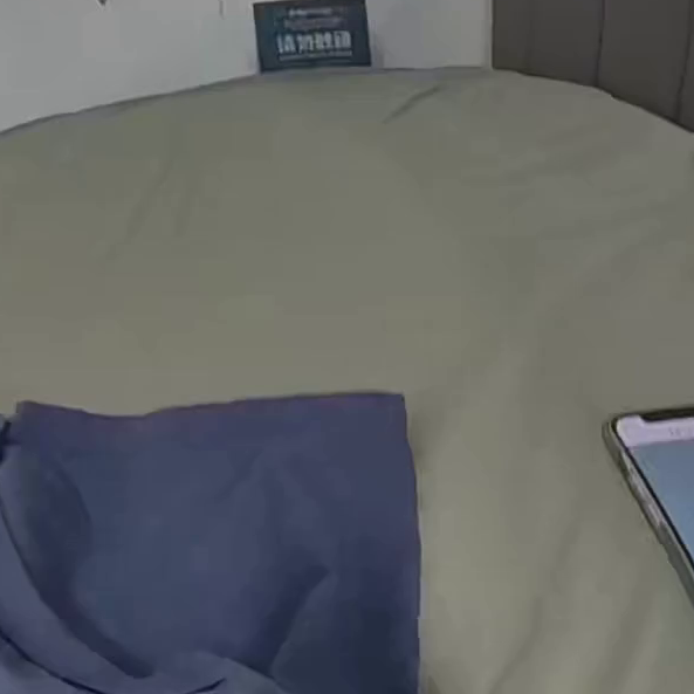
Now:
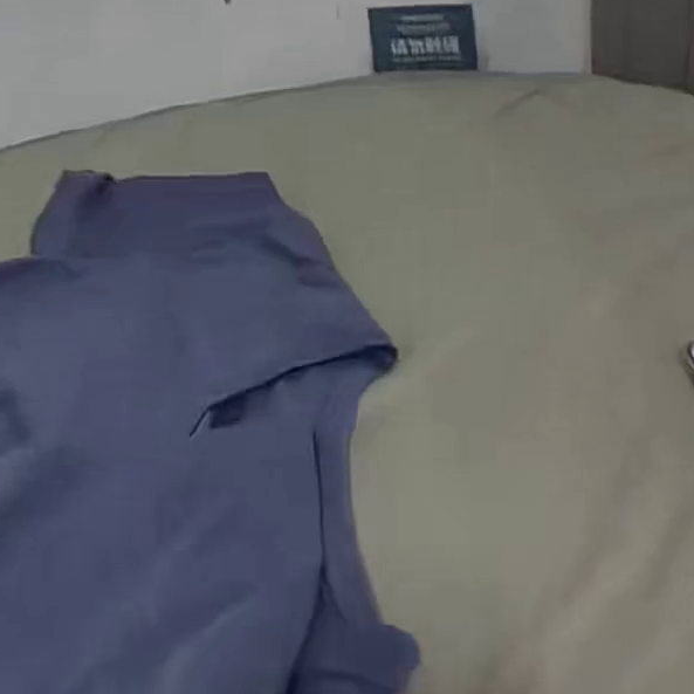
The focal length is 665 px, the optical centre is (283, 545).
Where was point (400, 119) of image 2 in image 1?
[289, 130]
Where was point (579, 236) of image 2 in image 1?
[483, 275]
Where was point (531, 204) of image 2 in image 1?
[428, 233]
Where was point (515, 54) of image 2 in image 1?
[411, 48]
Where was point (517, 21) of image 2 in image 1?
[413, 12]
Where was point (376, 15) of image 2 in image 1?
[262, 11]
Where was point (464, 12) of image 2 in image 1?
[356, 4]
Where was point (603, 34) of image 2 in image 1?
[505, 24]
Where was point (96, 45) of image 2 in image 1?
out of view
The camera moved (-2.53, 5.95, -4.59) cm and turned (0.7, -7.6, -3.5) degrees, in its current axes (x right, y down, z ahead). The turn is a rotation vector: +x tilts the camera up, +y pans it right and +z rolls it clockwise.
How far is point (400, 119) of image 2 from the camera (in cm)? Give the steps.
Same point in image 1: (289, 130)
Lens distortion: too large to triangulate
Depth ≈ 61.5 cm
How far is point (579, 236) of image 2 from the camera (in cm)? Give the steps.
Same point in image 1: (483, 275)
Lens distortion: too large to triangulate
Depth ≈ 36.9 cm
